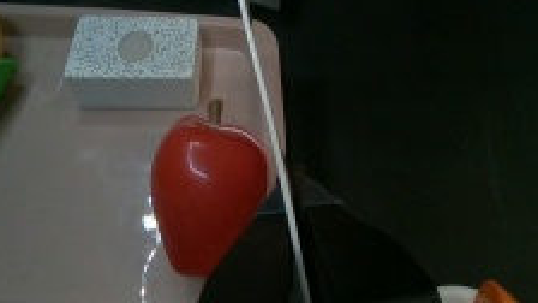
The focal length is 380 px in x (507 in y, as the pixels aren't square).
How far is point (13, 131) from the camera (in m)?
0.223
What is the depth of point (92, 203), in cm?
21.0
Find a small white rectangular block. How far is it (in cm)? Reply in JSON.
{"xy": [114, 63], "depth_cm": 22.0}
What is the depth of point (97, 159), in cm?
22.0
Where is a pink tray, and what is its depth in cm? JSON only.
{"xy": [75, 244], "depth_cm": 20.1}
